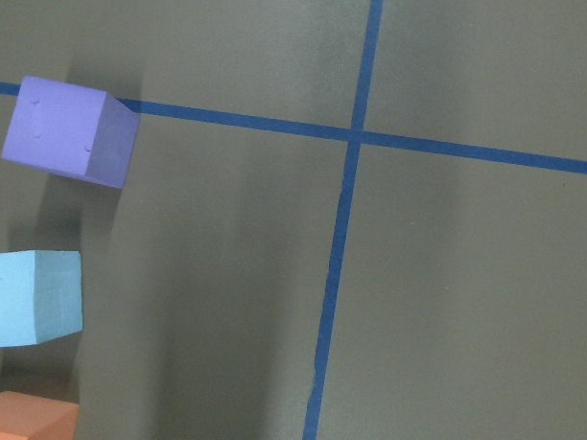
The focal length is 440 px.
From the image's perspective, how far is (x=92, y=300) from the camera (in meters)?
0.349

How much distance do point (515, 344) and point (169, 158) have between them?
30.4 cm

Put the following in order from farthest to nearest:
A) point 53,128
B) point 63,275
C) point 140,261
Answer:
point 140,261 > point 63,275 > point 53,128

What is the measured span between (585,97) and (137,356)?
15.94 inches

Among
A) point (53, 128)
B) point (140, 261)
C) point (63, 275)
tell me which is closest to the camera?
point (53, 128)

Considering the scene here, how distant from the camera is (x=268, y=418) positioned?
1.102ft

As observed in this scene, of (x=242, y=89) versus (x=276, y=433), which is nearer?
(x=276, y=433)

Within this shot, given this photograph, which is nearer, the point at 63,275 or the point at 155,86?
the point at 63,275

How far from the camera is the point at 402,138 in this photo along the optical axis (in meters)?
0.349

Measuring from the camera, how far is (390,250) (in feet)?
1.125

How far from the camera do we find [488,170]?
0.345 m

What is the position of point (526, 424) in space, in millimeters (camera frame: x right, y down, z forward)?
(172, 151, 328)

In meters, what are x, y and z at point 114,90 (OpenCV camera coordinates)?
(-0.147, -0.106, 0.362)

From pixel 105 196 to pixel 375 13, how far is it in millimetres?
264

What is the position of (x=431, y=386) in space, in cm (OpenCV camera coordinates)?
(10.3, 12.5, 33.3)

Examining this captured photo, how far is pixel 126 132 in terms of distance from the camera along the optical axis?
1.118 feet

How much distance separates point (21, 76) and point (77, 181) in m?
0.104

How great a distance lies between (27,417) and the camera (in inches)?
12.17

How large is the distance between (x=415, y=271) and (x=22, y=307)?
0.277 m

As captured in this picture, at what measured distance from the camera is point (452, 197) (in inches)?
13.55

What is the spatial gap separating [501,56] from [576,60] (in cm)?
5.9

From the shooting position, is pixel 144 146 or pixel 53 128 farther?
pixel 144 146

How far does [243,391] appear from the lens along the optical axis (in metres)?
0.338
